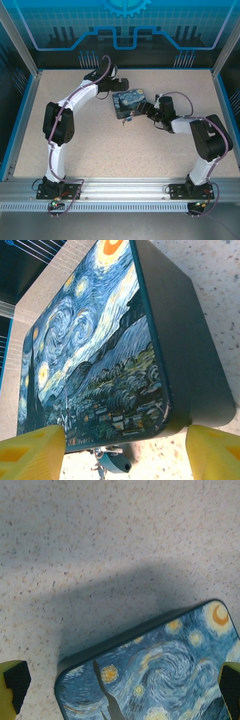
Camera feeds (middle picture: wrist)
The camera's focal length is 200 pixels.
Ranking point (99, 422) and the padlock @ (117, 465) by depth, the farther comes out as the padlock @ (117, 465).
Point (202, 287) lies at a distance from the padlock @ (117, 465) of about 16 cm.
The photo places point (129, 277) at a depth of 10 cm.
